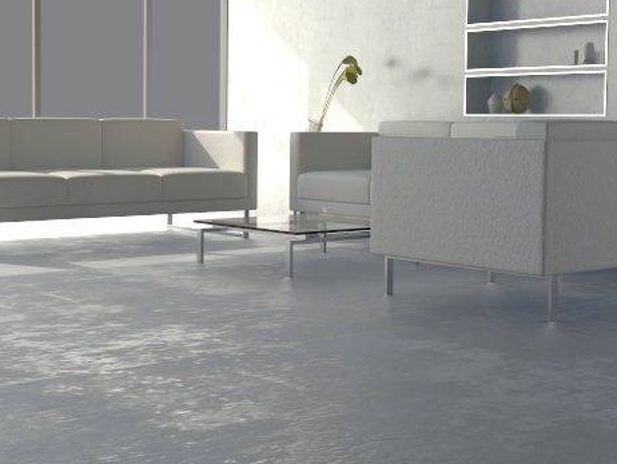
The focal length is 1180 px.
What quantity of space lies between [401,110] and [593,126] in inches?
120

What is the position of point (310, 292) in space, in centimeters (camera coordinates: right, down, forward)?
(1, 23, 452)

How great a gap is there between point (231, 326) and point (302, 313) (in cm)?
36

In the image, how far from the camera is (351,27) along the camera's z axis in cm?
737

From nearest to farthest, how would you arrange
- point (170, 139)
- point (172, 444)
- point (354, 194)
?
point (172, 444) → point (354, 194) → point (170, 139)

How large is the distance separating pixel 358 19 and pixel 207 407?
16.3ft

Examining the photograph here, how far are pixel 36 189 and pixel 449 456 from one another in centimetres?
380

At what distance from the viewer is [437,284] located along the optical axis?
189 inches

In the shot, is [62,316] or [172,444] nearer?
[172,444]

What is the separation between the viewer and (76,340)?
3.46 meters

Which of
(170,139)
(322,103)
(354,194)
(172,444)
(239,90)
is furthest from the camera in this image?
(239,90)

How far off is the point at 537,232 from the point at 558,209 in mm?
106

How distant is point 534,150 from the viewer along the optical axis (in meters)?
3.85

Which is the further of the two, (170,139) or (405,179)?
(170,139)

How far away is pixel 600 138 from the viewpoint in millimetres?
4110

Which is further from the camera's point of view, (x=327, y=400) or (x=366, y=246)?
(x=366, y=246)

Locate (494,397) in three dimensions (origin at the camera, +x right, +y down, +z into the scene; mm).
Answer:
(438, 390, 2831)

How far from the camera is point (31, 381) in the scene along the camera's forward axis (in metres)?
2.91

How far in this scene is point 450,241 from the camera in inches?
163

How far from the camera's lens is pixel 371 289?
4617 millimetres

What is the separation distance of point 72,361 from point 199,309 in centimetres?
95

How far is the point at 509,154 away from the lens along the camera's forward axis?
393 cm

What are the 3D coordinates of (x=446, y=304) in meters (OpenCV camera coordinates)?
(0.49, 0.26, 4.27)
